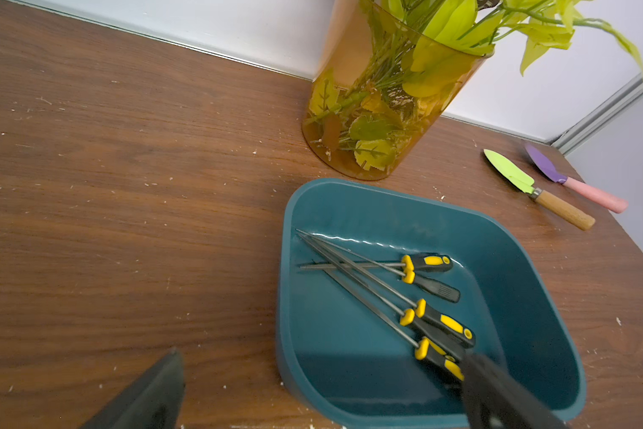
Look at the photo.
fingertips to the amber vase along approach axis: 9.3 inches
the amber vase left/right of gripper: right
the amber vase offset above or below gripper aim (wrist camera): up: 2.3 inches
